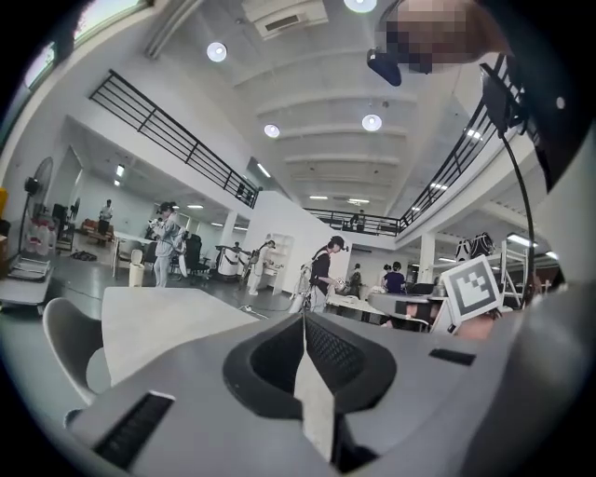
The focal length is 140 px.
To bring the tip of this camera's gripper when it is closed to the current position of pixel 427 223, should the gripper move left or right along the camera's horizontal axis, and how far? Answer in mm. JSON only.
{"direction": "right", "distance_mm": 2890}

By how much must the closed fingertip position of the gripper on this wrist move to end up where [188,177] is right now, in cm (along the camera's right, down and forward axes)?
(-290.1, -167.3, 279.8)

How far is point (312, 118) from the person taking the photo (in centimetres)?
417.1

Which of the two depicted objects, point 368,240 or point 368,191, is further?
point 368,191

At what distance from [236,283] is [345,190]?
7.09m

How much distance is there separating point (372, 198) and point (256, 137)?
6.70 m

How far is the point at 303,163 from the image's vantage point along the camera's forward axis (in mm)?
6476

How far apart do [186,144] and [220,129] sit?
4.281ft

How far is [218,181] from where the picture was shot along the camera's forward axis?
4024mm

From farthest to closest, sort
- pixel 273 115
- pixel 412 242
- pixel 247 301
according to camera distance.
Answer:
pixel 273 115, pixel 412 242, pixel 247 301

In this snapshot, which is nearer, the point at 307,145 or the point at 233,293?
the point at 233,293

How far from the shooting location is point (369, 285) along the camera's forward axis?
16.840 ft

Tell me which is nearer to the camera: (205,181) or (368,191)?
(205,181)

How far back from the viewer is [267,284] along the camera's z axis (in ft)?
14.71

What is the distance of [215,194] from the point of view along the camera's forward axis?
3.79 meters

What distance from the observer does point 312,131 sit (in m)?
4.62

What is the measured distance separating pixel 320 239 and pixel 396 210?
234.63 inches

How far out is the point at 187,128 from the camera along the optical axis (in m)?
2.54

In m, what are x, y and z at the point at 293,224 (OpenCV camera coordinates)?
(-0.208, -0.487, 4.590)

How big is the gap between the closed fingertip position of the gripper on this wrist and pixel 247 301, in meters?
3.28

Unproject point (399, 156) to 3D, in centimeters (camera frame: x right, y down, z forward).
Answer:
(396.2, -336.4, 445.7)

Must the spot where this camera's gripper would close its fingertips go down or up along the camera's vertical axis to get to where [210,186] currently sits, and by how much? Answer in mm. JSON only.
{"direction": "up", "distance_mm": 1619}

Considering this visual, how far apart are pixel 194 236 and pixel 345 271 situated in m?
4.19

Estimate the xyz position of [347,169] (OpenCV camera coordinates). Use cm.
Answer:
(224.5, -333.8, 603.0)

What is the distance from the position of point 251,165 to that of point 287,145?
2170 millimetres

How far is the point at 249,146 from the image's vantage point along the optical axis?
4.68m

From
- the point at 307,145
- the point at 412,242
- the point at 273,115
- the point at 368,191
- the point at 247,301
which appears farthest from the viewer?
the point at 368,191
